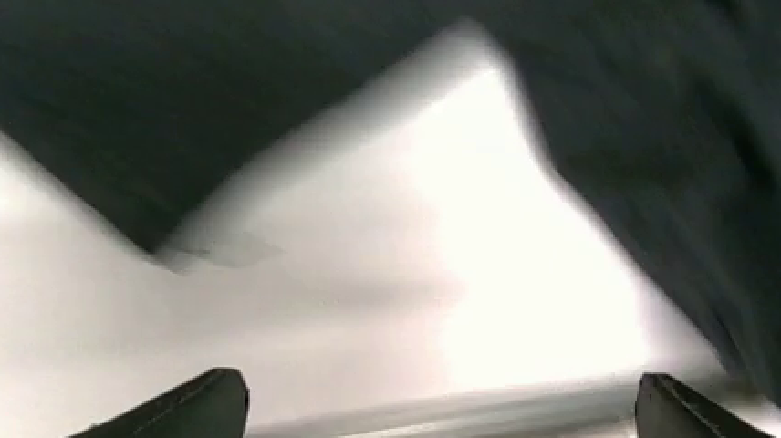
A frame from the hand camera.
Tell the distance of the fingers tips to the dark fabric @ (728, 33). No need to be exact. 16 centimetres
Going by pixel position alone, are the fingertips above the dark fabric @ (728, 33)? no
